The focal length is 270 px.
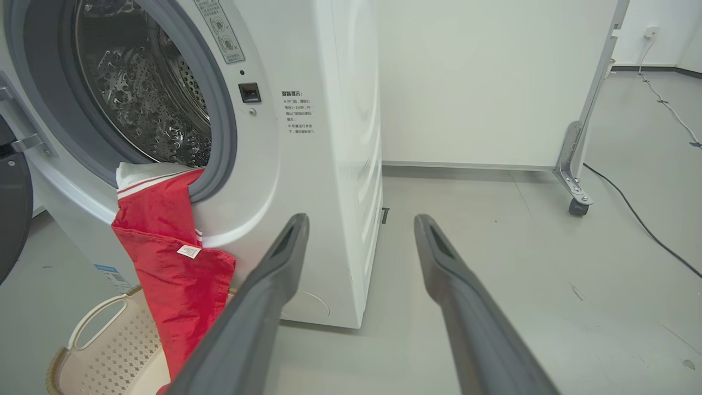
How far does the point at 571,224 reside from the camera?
2.277 feet

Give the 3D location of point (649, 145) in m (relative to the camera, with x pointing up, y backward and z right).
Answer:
(0.295, -1.019, 1.200)

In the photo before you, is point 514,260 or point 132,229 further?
point 514,260

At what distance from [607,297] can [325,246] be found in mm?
576

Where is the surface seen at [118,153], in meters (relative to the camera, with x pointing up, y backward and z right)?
(0.106, -0.431, -0.375)

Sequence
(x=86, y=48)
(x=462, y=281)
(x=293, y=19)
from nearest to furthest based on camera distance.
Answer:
(x=462, y=281) < (x=293, y=19) < (x=86, y=48)

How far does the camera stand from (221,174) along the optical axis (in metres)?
0.344

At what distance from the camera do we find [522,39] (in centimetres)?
65.4

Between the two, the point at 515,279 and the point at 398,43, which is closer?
the point at 515,279

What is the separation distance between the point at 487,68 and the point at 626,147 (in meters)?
0.810

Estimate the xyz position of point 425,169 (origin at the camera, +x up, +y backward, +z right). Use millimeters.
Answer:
(187, -1008, 284)

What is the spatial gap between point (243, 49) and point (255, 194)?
0.541 feet

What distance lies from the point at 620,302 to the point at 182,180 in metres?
0.802

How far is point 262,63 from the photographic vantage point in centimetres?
24.1

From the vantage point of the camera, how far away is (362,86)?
416 millimetres

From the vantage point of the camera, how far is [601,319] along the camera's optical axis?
0.480 metres

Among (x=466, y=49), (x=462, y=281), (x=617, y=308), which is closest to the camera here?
(x=462, y=281)

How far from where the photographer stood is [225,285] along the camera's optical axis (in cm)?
42.4

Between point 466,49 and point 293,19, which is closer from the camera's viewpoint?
point 293,19

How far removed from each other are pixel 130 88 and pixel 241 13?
411mm

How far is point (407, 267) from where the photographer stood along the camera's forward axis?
62.7 cm

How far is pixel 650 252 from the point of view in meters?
0.589

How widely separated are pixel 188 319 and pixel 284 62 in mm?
383
